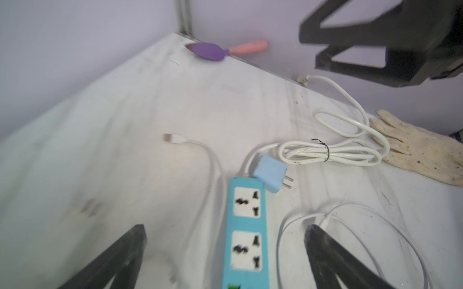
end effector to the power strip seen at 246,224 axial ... 8.0 cm.
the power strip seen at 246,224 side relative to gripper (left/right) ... Right.
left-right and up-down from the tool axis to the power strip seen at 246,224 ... Right 2.3 cm, down 9.5 cm.
